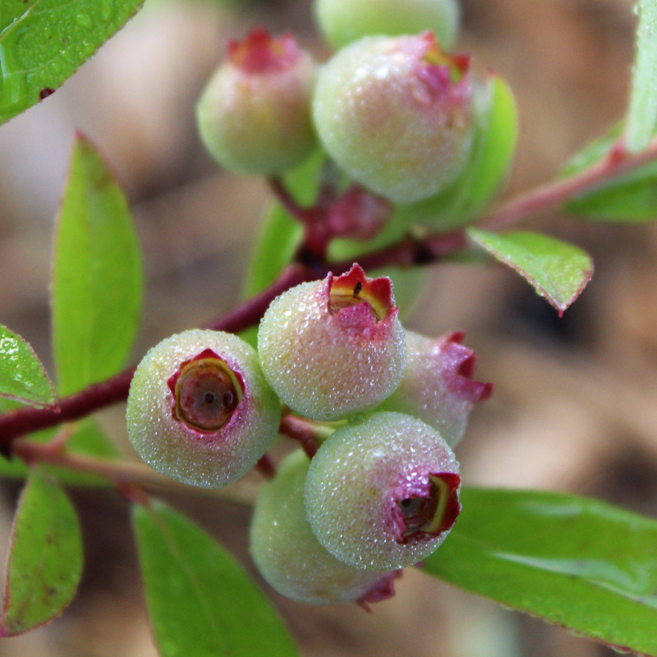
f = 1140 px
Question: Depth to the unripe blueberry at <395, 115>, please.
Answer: 8.3 cm

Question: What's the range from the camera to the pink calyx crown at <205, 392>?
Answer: 7.1 cm

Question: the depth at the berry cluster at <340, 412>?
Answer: 7.2 cm

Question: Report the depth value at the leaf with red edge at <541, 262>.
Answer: 8.2 cm

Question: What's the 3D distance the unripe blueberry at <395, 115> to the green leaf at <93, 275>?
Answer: 3.2 cm

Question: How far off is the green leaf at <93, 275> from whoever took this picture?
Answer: 9.9 cm

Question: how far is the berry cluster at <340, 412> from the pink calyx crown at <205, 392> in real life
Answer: 0.9 cm

